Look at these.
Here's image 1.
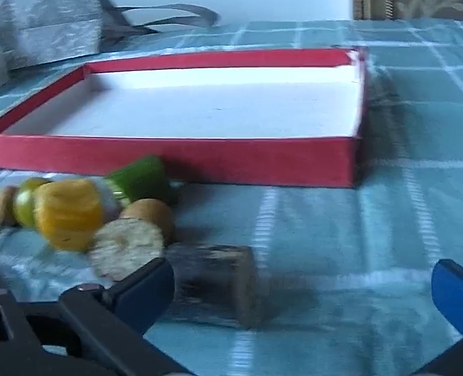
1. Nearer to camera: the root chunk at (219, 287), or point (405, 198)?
the root chunk at (219, 287)
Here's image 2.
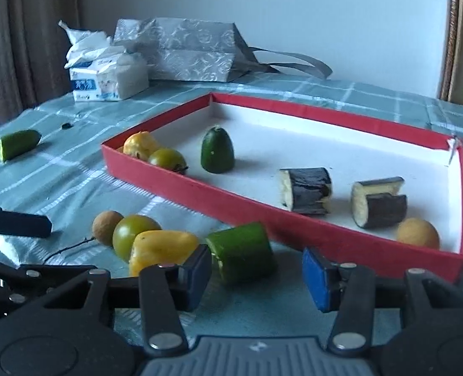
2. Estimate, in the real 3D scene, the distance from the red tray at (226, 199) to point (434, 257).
around 13.7 centimeters
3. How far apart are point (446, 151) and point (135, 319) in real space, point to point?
around 32.3 centimeters
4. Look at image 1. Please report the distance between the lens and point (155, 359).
around 6.8 centimeters
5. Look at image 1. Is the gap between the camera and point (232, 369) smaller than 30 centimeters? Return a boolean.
true
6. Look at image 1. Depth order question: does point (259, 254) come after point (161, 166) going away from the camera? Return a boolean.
false
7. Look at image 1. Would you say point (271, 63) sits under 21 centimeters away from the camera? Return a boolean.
false
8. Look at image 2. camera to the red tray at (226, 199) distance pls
around 21.1 centimeters
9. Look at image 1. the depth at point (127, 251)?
around 18.1 centimeters
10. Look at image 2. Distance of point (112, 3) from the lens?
around 93.7 centimeters
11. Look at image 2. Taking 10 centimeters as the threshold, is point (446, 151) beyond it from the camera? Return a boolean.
true
